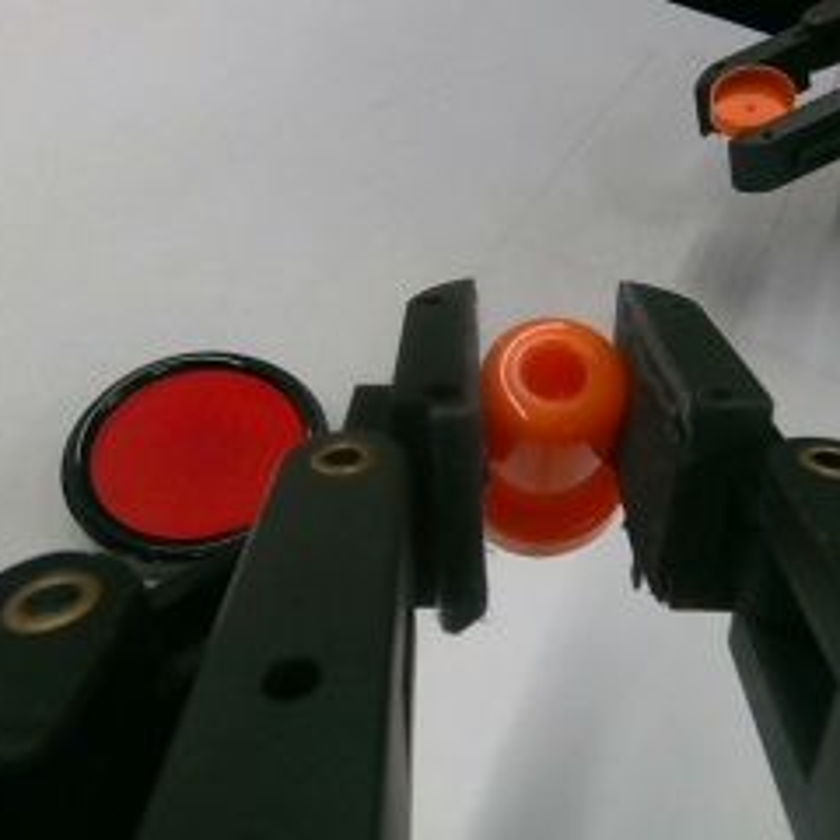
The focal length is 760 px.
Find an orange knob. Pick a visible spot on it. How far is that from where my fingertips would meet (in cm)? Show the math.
Where the fingertips would meet: pixel (527, 387), depth: about 10.8 cm
Orange knob: pixel (551, 365), depth: about 9.9 cm
Forward = object depth - fingertip depth = 9.9 - 10.8 = -0.9 cm
Right of the fingertips: about 0.3 cm
Down from the fingertips: about -0.2 cm
Distance = sqrt(forward^2 + right^2 + down^2) = sqrt((-0.9)^2 + 0.3^2 + (-0.2)^2) = 1.0 cm
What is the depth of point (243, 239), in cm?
27.2
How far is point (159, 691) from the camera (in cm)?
6.0
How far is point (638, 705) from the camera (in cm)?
19.0
